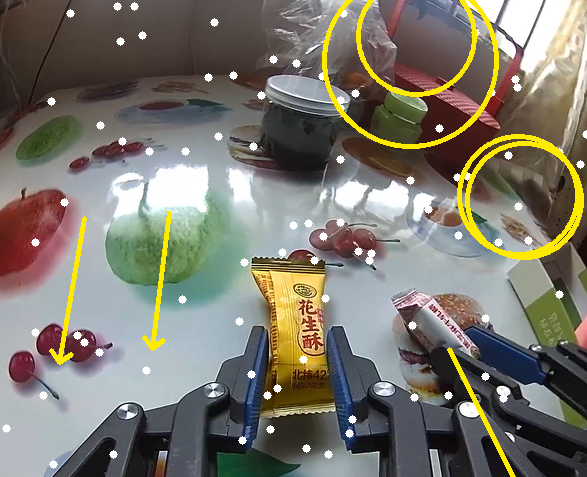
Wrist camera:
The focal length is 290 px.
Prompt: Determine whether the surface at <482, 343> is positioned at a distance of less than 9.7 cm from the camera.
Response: no

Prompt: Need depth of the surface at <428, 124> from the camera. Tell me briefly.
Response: Approximately 31.4 cm.

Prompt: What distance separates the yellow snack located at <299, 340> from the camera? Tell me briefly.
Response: Around 11.1 cm.

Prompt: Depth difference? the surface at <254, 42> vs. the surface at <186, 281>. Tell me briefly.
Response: About 22.8 cm.

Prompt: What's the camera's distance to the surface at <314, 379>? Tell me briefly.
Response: Looks like 10.4 cm.

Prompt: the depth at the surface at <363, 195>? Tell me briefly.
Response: The camera is 22.6 cm from the surface at <363, 195>.

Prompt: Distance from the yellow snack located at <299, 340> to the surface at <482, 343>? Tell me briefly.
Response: It's about 10.9 cm.

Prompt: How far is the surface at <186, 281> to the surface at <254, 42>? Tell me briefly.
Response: Straight line: 40.4 cm.

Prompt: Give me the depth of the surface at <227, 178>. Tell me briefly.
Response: It's 20.5 cm away.

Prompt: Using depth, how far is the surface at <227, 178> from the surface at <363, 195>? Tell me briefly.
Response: Estimated: 10.7 cm.

